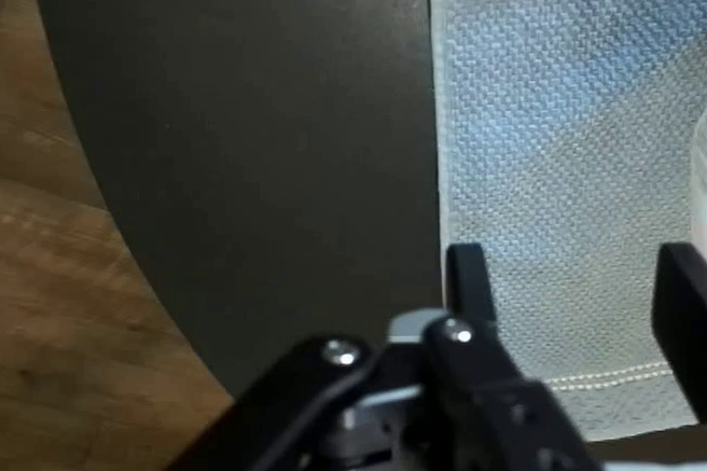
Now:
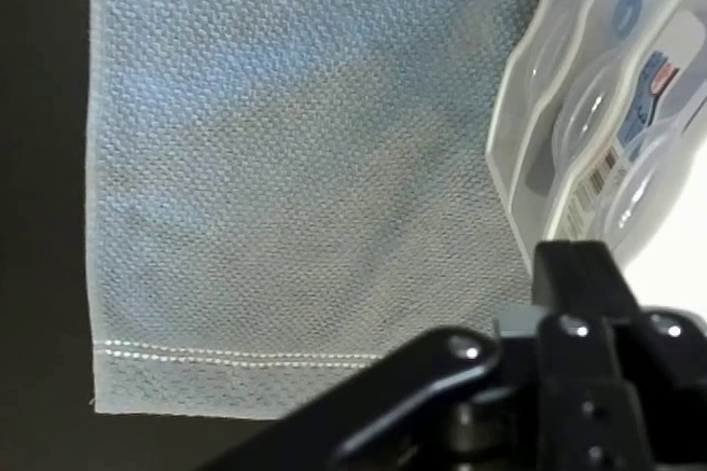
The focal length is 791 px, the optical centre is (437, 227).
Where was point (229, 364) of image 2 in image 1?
[582, 388]
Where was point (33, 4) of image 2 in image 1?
[384, 77]
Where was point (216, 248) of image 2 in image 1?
[563, 274]
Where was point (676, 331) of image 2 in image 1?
on the gripper
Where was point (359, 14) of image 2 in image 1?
[689, 0]
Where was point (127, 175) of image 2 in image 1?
[478, 220]
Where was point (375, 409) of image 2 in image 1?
on the gripper
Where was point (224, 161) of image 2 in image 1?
[566, 184]
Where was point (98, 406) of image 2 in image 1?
hidden
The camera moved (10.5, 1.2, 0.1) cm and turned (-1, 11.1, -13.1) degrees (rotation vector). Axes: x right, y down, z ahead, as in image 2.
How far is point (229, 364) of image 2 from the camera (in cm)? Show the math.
Same point in image 1: (582, 388)
Lens distortion: small
Without the rotation = (582, 388) rotated by (1, -11.1, 13.1) degrees = (390, 383)
Shift in x = 390 - 229 = 161 px
Pixels from centre = 390 - 437 = -47 px
Depth = (focal length * move right - pixels from centre * move ahead) / shift = (791 * 10.5 - (-47) * 0.1) / 161 = (8305.5 - (-4.7)) / 161 = 8310.2 / 161 = 51.6 cm
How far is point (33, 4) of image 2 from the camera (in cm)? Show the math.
Same point in image 1: (384, 77)
Lens distortion: small
Without the rotation = (384, 77) rotated by (1, -11.1, 13.1) degrees = (266, 32)
Shift in x = 266 - 33 = 233 px
Pixels from centre = 266 - 437 = -171 px
Depth = (focal length * move right - pixels from centre * move ahead) / shift = (791 * 10.5 - (-171) * 0.1) / 233 = (8305.5 - (-17.1)) / 233 = 8322.6 / 233 = 35.7 cm
